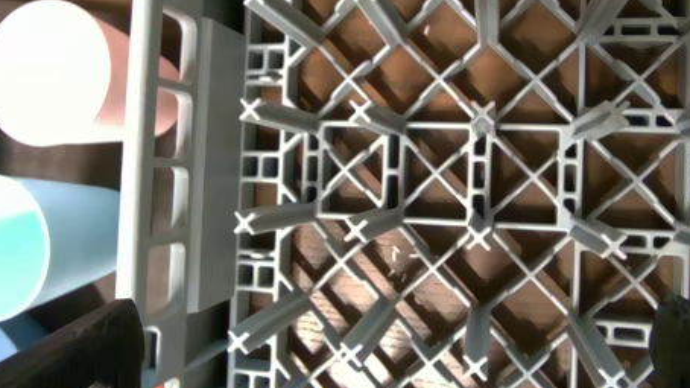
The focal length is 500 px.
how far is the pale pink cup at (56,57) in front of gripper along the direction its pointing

18.1 cm

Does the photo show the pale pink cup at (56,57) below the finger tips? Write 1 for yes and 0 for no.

0

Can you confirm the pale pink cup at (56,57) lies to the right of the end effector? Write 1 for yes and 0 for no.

0

